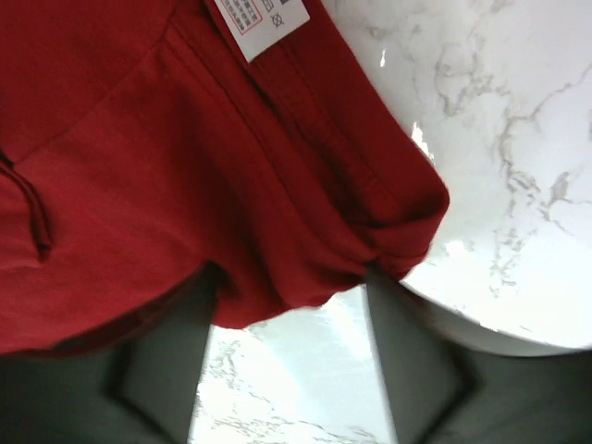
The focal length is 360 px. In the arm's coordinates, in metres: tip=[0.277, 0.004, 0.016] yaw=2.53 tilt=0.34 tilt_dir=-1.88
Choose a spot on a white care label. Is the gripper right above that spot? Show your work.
White care label: pixel (260, 23)
Spot straight below the gripper: (289, 273)
Offset right in the image ~ -0.007 m
Offset up in the image ~ 0.090 m
Image right, in the arm's axes = (cos(yaw), sin(yaw)) = (cos(2.53), sin(2.53)) = (-0.819, 0.574)
Image up, in the arm's axes = (-sin(yaw), cos(yaw)) = (-0.574, -0.819)
Move = offset right * image right + offset up * image up = -0.007 * (-0.819, 0.574) + 0.090 * (-0.574, -0.819) = (-0.046, -0.078) m
Target = tip + move = (0.277, 0.004) + (-0.046, -0.078) = (0.231, -0.074) m
Length of the move = sqrt((-0.046)**2 + (-0.078)**2) = 0.091 m
Lined up (within 0.02 m)? 0.091 >= 0.02, so no
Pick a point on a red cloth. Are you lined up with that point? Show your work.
Red cloth: pixel (161, 156)
Spot straight below the gripper: (289, 273)
Offset right in the image ~ -0.044 m
Offset up in the image ~ 0.049 m
Image right, in the arm's axes = (cos(yaw), sin(yaw)) = (cos(2.53), sin(2.53)) = (-0.819, 0.574)
Image up, in the arm's axes = (-sin(yaw), cos(yaw)) = (-0.574, -0.819)
Move = offset right * image right + offset up * image up = -0.044 * (-0.819, 0.574) + 0.049 * (-0.574, -0.819) = (0.008, -0.065) m
Target = tip + move = (0.277, 0.004) + (0.008, -0.065) = (0.285, -0.061) m
Length of the move = sqrt(0.008**2 + (-0.065)**2) = 0.065 m
Lined up (within 0.02 m)? 0.065 >= 0.02, so no
